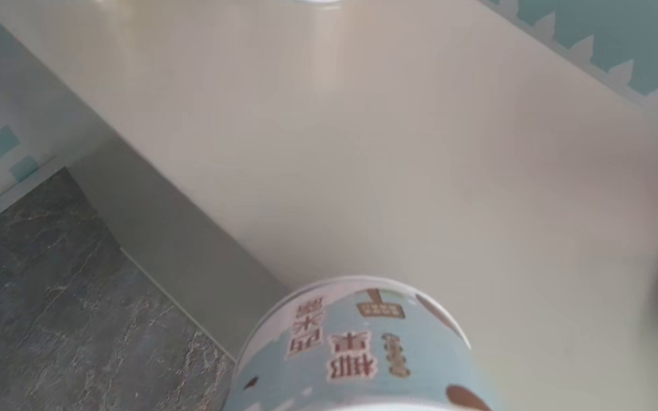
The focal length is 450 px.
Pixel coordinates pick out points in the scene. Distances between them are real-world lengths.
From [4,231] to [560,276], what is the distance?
610mm

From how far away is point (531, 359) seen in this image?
16.7 cm

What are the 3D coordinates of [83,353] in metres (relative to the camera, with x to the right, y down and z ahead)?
(-0.259, 0.150, 0.498)

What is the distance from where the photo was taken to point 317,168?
0.207 m

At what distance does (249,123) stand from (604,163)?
18.0 centimetres

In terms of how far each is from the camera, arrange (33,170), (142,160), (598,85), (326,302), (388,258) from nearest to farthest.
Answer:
(326,302) < (388,258) < (142,160) < (598,85) < (33,170)

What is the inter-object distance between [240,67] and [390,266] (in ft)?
0.402

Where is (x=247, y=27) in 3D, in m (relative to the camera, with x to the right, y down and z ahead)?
(-0.042, -0.087, 0.251)

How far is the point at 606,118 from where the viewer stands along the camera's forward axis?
0.239 meters

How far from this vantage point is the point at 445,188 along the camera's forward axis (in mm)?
207

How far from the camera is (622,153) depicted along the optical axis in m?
0.227

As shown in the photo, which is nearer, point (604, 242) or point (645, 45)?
point (604, 242)

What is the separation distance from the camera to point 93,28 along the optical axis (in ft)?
0.787

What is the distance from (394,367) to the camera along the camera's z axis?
79 millimetres

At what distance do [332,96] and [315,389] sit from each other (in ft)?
0.577

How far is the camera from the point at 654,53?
0.555m

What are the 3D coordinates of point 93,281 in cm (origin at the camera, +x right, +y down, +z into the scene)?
(-26.7, 8.3, 54.0)

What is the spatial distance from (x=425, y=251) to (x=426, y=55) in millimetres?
116

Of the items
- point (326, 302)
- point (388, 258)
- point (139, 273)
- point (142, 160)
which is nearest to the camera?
point (326, 302)

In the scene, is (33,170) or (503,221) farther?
(33,170)

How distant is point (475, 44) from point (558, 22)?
453 mm

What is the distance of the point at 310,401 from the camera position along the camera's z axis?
7.0 centimetres

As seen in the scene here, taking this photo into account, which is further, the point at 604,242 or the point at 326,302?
the point at 604,242
